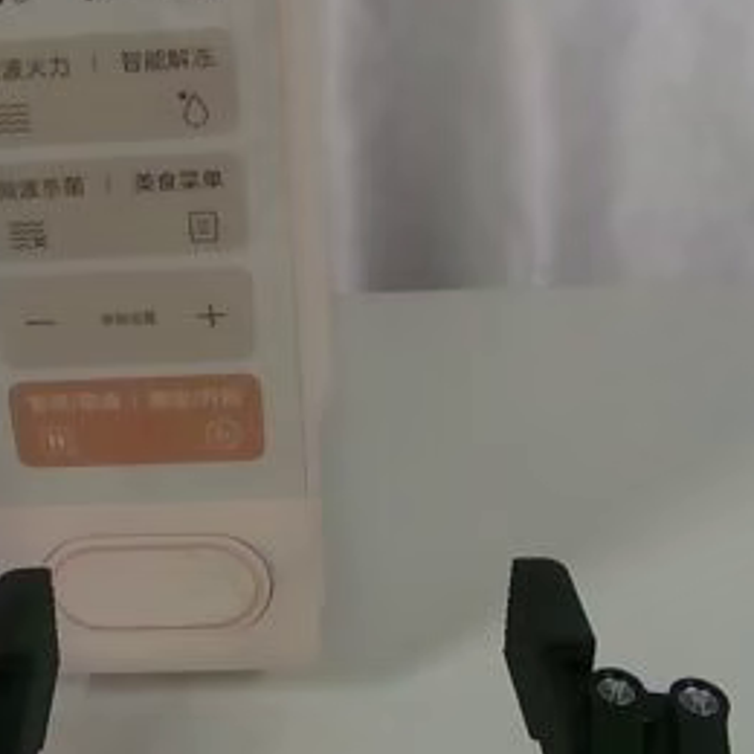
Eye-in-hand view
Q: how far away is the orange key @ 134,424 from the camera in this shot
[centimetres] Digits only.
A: 26.8
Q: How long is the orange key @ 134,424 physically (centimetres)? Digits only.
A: 5.9
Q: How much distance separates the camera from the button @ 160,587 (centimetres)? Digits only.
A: 28.5
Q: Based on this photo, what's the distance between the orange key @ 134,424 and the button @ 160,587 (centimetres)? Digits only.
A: 4.7
